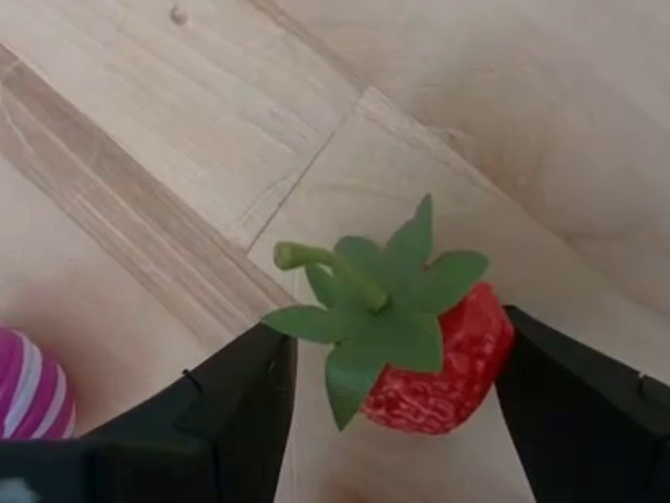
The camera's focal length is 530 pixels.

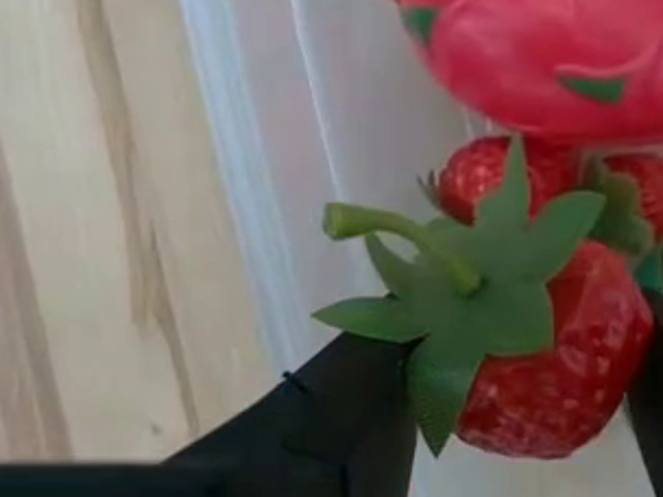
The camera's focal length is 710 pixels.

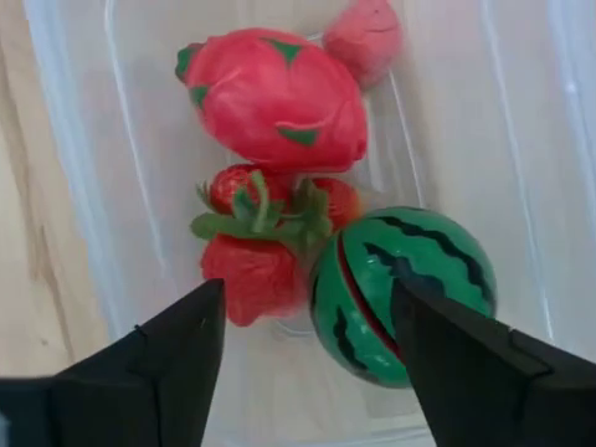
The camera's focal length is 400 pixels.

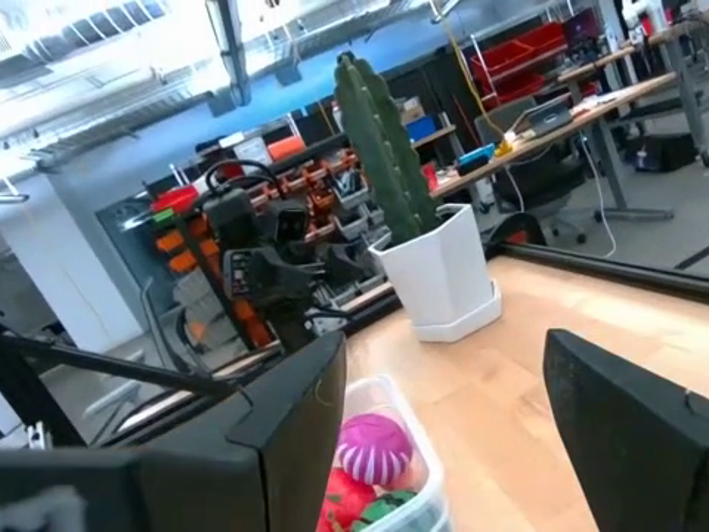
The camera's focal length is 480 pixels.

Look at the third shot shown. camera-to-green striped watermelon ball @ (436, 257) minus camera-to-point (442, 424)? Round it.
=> about 0.04 meters
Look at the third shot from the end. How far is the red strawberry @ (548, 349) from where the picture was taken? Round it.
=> about 0.08 meters
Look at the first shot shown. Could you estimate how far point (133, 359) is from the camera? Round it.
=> about 0.13 meters
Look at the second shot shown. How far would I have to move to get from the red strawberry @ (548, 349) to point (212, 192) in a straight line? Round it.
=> about 0.15 meters
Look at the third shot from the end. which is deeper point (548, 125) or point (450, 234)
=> point (548, 125)
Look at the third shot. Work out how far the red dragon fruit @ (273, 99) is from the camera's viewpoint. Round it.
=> about 0.13 meters
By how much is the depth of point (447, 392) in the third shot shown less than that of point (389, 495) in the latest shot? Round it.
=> 0.21 meters
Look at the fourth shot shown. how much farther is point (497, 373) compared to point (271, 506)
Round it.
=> about 0.40 meters
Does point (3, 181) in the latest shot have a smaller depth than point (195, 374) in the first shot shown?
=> no
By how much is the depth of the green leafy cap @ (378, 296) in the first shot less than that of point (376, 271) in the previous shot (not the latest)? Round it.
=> 0.04 meters
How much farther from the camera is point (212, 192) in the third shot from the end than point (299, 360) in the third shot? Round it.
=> 0.03 meters
